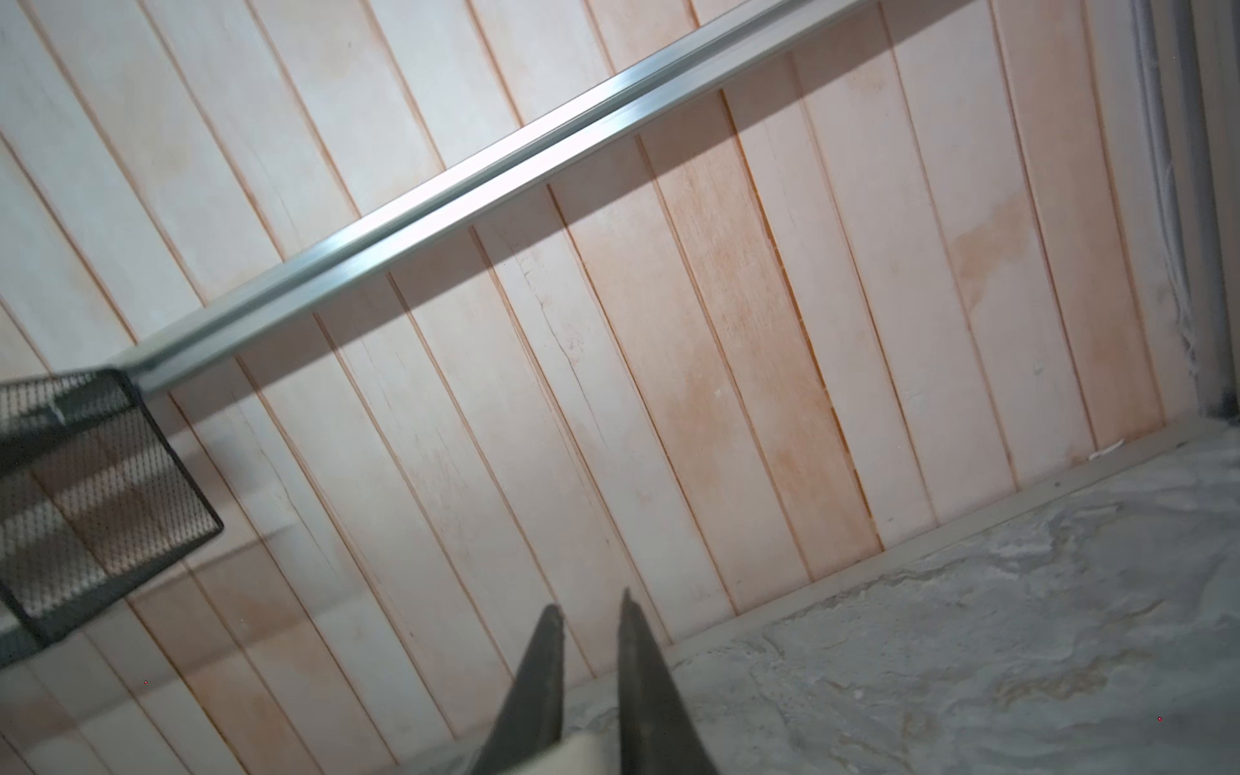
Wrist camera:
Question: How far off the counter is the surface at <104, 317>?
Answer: 0.444 m

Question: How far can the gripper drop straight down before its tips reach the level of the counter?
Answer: 0.226 m

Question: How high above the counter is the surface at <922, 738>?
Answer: 0.000 m

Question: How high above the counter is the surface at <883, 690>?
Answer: 0.000 m

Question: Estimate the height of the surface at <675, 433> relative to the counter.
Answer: 0.160 m

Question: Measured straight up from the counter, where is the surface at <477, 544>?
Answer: 0.152 m

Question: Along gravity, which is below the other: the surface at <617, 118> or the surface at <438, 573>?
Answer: the surface at <438, 573>

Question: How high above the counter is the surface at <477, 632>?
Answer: 0.083 m

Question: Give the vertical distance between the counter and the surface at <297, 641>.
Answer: 0.148 m

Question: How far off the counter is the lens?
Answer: 0.287 m

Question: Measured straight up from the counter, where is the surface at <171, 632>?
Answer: 0.207 m

